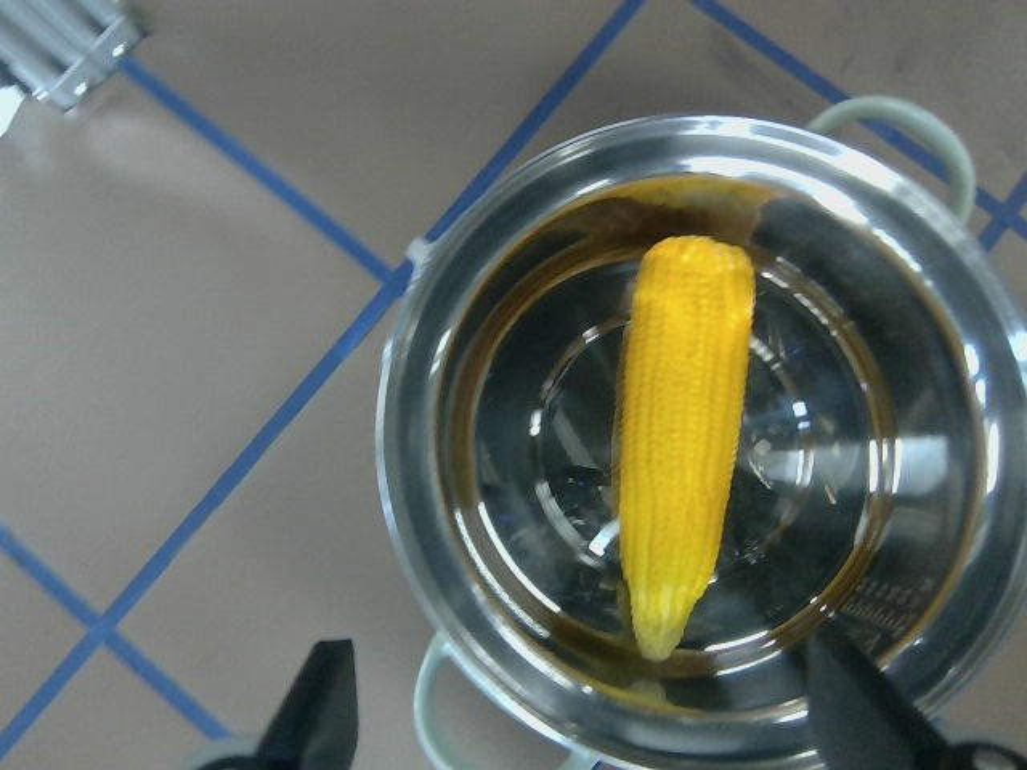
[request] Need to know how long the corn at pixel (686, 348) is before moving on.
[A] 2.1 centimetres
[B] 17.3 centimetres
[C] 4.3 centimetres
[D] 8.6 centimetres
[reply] [B] 17.3 centimetres
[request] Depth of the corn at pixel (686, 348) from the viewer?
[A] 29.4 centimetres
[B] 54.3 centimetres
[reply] [A] 29.4 centimetres
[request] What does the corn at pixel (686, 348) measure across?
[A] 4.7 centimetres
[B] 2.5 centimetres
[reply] [A] 4.7 centimetres
